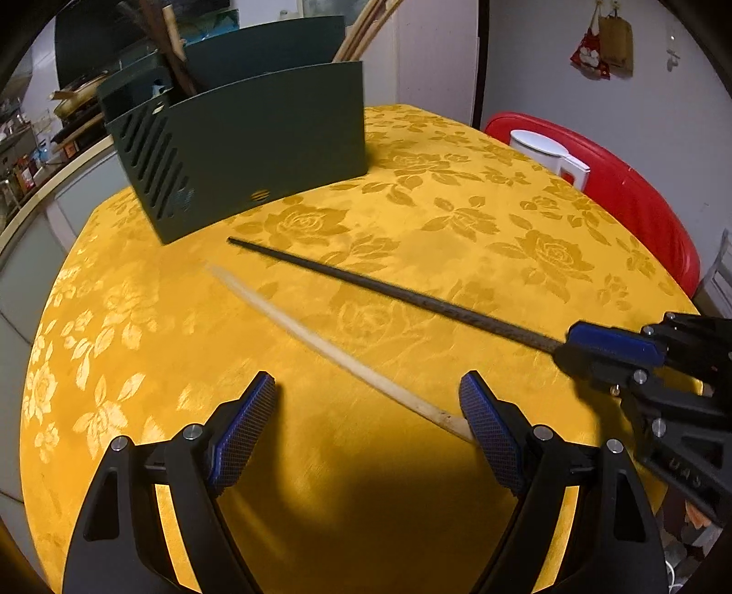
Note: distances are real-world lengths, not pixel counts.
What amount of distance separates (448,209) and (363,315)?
123 millimetres

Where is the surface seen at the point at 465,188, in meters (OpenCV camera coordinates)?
(0.092, -0.106, 0.232)

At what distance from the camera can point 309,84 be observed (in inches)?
6.43

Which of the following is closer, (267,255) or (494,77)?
(267,255)

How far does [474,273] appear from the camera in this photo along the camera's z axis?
0.540 feet

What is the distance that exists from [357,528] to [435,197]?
0.765 feet

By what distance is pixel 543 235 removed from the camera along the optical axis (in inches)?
7.49

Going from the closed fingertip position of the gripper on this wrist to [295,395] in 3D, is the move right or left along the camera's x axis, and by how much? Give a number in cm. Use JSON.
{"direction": "left", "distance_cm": 3.2}

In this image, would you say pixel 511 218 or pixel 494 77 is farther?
pixel 494 77

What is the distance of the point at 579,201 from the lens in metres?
0.23

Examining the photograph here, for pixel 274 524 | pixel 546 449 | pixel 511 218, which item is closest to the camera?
pixel 546 449

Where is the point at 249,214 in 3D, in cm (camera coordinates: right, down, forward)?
(-9.9, -7.7, 21.9)

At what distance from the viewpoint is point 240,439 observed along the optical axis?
7.9cm

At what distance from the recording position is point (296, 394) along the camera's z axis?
0.12 metres

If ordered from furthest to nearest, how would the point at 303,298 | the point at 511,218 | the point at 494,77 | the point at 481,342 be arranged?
the point at 494,77
the point at 511,218
the point at 303,298
the point at 481,342

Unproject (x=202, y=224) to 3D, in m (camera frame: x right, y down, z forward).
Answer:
(-0.142, -0.069, 0.211)

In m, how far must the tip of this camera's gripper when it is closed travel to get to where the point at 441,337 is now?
0.04

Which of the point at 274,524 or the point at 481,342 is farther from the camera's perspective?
the point at 481,342

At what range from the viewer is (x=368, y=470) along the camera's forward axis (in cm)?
9.9

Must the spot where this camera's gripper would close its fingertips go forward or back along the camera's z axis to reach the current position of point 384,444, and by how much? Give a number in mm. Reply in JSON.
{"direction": "back", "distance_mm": 25}

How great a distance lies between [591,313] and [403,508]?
0.16 m

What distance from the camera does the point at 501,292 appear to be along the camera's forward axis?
6.09 inches

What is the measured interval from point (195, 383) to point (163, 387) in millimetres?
23

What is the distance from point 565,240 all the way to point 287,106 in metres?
0.25

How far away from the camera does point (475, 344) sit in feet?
0.44

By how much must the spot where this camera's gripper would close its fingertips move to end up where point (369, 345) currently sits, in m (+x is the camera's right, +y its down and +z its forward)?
(0.002, -0.014, 0.006)

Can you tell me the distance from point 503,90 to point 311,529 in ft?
7.68
